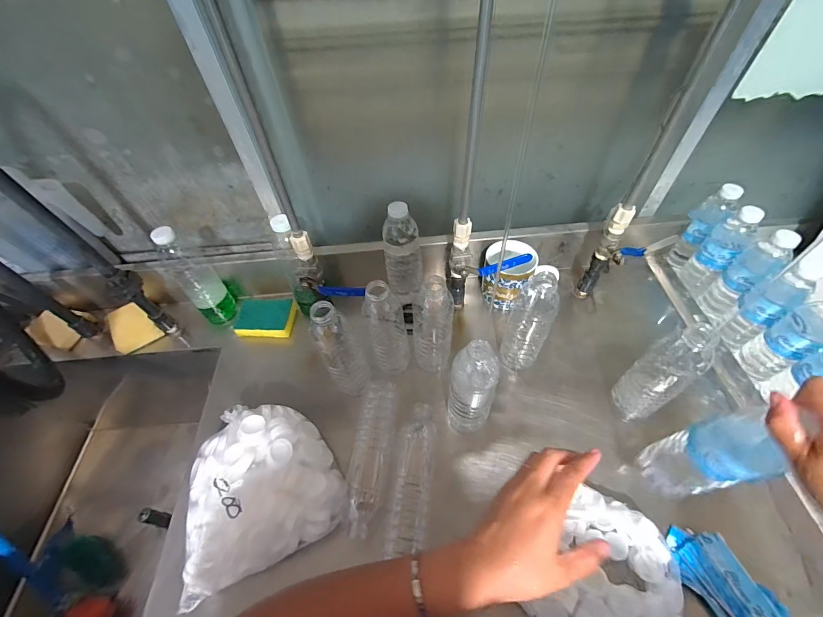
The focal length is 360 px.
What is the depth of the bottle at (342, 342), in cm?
53.5
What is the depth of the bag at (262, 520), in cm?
46.5
